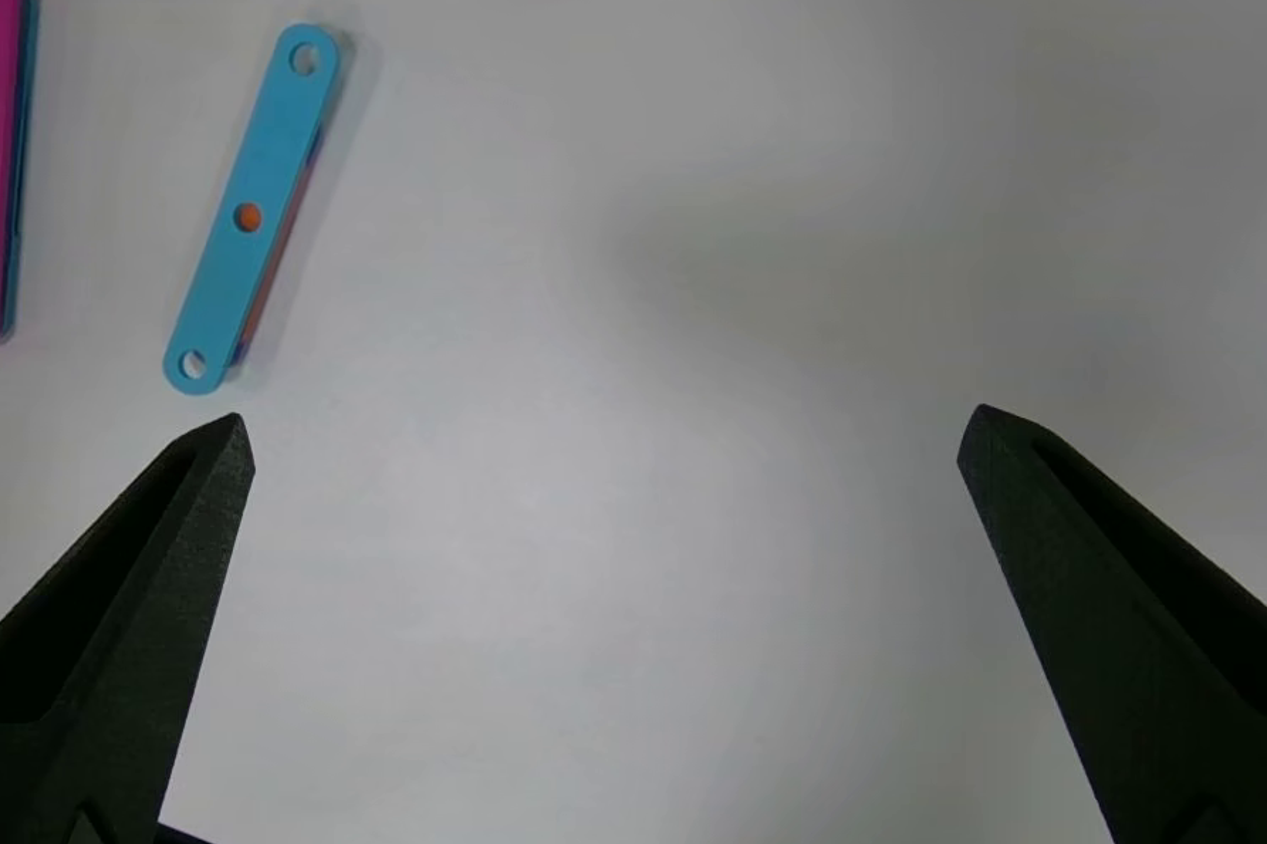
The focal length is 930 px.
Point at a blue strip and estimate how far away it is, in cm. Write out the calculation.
Position in the image: (291, 98)
Edges: (189, 392), (320, 27)
Apparent size = sqrt((320 - 189)^2 + (392 - 27)^2) = 388 px
Real size ≈ 11.9 cm
Distance from the camera = focal length * real size / apparent size = 930 * 11.9 / 388 = 28.5 cm
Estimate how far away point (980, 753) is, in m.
0.294
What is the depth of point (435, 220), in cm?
29.1
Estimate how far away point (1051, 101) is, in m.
0.261
